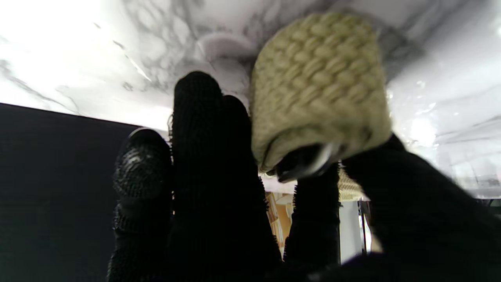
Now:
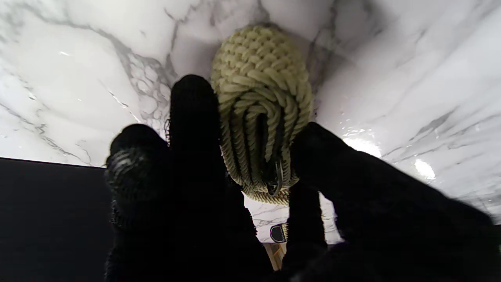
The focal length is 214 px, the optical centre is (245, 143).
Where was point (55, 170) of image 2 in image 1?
[36, 118]
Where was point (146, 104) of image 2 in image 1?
[151, 47]
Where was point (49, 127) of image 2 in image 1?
[15, 66]
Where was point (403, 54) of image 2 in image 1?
out of view
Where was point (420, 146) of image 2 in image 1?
[481, 132]
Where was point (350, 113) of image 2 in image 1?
[429, 89]
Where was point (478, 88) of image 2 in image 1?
out of view
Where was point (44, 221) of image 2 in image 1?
[29, 178]
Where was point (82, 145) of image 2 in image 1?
[64, 91]
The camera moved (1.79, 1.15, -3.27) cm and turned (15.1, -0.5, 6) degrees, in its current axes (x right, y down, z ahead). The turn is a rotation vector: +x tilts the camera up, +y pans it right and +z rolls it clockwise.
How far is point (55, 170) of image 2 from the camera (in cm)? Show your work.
Match in image 1: (36, 118)
Lens distortion: small
With the camera's turn undone = (36, 118) rotated by (-15.1, 0.5, -6) degrees = (37, 197)
Shift in y = 197 - 170 = 27 px
Pixels from centre = 197 - 143 = 54 px
Depth = (focal length * move down - pixels from centre * move ahead) / shift = (214 * 1.15 - 54 * (-3.27)) / 27 = (246.1 - (-176.58)) / 27 = 422.68 / 27 = 15.7 cm
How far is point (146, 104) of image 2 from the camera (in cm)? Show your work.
Match in image 1: (151, 47)
Lens distortion: small
With the camera's turn undone = (151, 47) rotated by (-15.1, 0.5, -6) degrees = (154, 118)
Shift in y = 118 - 104 = 14 px
Pixels from centre = 118 - 143 = -25 px
Depth = (focal length * move down - pixels from centre * move ahead) / shift = (214 * 1.15 - (-25) * (-3.27)) / 14 = (246.1 - 81.75) / 14 = 164.35 / 14 = 11.7 cm
